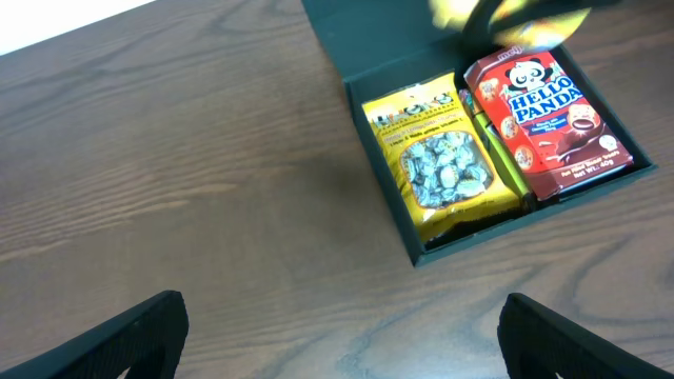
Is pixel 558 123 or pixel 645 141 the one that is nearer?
pixel 558 123

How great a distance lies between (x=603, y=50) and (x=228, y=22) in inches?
18.87

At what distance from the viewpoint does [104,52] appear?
0.506 meters

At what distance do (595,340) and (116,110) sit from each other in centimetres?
55.6

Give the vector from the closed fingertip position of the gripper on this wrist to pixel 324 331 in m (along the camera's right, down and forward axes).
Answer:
(-0.014, 0.105, 0.243)

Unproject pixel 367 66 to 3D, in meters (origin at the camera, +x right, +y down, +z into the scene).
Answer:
(0.027, -0.121, 0.334)

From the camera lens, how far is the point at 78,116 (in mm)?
475

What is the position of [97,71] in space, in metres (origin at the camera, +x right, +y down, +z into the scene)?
(-0.356, -0.176, 0.497)

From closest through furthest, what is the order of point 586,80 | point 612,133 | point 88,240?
point 612,133
point 586,80
point 88,240

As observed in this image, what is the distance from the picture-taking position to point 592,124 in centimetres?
27.5

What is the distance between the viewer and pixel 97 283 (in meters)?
0.391

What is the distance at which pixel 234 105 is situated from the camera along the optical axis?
43.9cm

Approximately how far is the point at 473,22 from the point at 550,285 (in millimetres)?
251

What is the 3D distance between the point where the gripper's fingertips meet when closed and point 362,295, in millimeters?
259

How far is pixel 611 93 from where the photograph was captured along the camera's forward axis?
0.369m

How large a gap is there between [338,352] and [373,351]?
3.4 centimetres

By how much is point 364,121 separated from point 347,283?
16.3cm

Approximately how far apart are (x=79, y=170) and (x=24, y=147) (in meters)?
0.105

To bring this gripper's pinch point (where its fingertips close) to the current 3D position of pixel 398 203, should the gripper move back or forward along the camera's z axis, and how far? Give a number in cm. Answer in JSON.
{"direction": "forward", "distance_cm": 20.2}

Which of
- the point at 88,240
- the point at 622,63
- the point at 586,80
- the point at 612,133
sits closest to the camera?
the point at 612,133

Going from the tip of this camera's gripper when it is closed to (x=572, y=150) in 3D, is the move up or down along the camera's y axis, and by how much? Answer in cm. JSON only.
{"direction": "up", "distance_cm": 6.6}

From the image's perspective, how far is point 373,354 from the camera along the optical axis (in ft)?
1.066

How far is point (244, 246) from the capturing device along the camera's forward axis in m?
0.378

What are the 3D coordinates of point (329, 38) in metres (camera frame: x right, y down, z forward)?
(-0.013, -0.181, 0.406)

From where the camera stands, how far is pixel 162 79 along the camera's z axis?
1.549 feet

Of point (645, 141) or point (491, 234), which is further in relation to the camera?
point (645, 141)
